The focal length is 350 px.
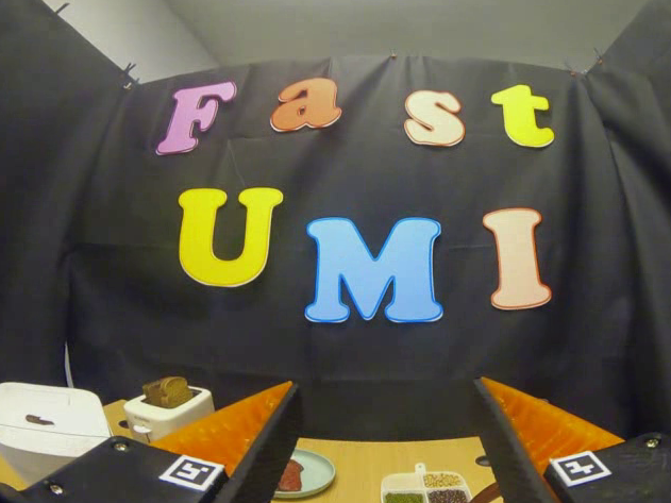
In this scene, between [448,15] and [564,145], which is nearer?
[564,145]

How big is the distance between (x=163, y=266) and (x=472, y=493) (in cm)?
103.3

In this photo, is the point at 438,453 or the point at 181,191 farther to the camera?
the point at 181,191

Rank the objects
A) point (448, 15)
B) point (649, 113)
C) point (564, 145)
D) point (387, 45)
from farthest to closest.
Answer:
point (387, 45) → point (448, 15) → point (564, 145) → point (649, 113)

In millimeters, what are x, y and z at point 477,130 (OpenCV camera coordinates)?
(439, -436, 941)

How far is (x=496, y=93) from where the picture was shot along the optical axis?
0.974 meters

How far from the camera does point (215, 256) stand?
0.942 meters

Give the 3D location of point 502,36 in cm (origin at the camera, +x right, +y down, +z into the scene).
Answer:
(123.3, -192.2, 191.6)

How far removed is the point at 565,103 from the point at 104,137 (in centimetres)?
186.3

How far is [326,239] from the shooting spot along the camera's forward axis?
0.913 m

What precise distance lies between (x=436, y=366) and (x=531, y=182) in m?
0.659

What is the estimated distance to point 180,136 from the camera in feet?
3.493

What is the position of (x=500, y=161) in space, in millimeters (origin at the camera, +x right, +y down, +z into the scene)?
(489, -310, 902)

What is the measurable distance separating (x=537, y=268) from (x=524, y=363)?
0.968 ft

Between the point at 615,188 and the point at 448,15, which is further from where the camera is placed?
the point at 448,15

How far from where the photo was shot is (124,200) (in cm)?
104.0

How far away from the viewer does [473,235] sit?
858 mm

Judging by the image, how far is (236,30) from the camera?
223.9 centimetres

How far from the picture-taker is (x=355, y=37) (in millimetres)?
2246

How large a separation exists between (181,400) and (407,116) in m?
1.063

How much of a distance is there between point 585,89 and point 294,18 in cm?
225.9

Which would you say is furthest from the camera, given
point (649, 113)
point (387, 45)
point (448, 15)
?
point (387, 45)

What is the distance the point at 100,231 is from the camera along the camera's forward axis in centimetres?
102.9
